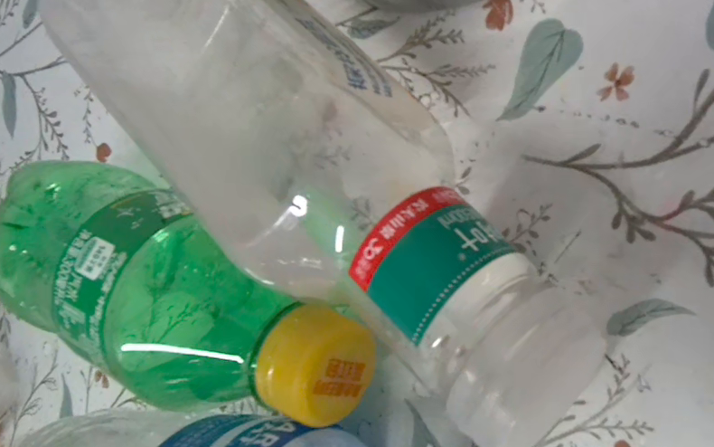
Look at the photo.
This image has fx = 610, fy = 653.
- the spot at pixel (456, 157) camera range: 0.202 meters.
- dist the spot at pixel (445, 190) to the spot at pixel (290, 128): 0.041 meters.
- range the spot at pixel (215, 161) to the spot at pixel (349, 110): 0.038 meters.
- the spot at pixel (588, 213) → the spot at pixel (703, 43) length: 0.054 meters.
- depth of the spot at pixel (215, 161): 0.178 meters.
